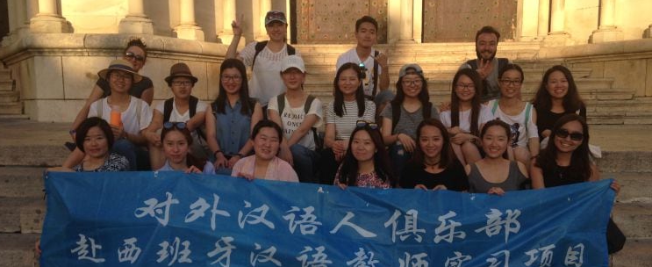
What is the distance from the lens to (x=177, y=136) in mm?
3943

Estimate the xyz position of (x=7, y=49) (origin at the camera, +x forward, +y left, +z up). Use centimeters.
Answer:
(867, 550, 145)

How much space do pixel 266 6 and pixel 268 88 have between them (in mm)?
5528

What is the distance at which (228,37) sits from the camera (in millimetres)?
9669

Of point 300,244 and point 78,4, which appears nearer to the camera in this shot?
point 300,244

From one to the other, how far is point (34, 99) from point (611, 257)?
8.09m

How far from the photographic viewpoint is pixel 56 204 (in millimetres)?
3575

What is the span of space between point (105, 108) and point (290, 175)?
1.96 meters

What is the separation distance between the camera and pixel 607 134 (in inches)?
253

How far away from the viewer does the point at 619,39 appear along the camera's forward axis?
910 cm

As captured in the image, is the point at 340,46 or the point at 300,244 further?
the point at 340,46

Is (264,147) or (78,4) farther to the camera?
(78,4)

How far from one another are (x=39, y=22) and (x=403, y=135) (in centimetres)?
646

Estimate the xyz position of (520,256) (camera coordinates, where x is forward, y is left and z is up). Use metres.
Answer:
(3.41, -1.34, -0.84)

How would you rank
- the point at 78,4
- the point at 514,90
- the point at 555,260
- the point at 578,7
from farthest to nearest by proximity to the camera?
1. the point at 578,7
2. the point at 78,4
3. the point at 514,90
4. the point at 555,260

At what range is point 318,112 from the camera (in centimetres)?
461

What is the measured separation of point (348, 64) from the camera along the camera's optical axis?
4539 mm

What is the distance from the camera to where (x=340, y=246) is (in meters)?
3.45

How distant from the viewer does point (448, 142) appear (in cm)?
387

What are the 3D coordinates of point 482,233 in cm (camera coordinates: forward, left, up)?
(344, -108, -69)

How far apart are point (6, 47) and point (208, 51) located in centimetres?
370

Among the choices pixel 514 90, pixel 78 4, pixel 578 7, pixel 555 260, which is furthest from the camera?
pixel 578 7

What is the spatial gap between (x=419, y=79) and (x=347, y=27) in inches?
270
